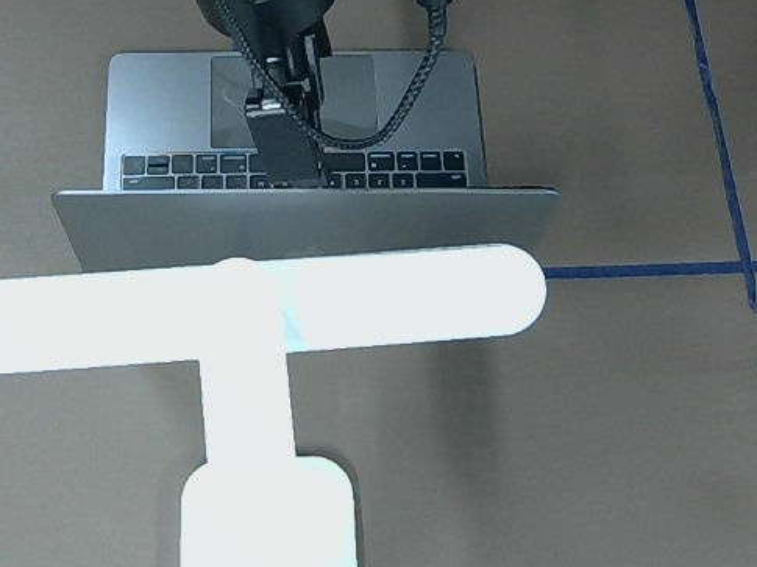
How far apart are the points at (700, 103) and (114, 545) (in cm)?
58.9
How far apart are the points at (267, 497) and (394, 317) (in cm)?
9.5
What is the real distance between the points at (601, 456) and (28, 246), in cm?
46.2
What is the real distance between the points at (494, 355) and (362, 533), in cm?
16.5
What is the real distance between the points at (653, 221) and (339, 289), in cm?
47.5
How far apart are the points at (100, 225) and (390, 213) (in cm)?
17.8
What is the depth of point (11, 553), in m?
0.750
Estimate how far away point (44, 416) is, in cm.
78.6
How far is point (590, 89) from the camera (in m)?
0.922
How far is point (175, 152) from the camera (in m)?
0.867
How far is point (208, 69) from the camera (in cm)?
89.9
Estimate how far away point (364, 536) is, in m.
0.758
